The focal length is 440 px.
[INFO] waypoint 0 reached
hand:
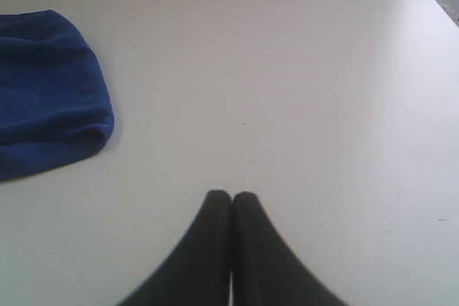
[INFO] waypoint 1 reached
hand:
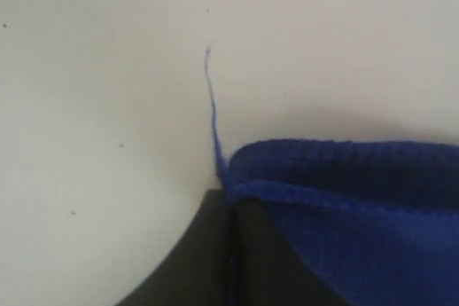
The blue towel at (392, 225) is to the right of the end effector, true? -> Yes
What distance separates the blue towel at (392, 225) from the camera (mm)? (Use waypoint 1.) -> 129 millimetres
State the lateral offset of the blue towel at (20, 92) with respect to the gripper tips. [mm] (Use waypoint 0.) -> Left: 198 millimetres
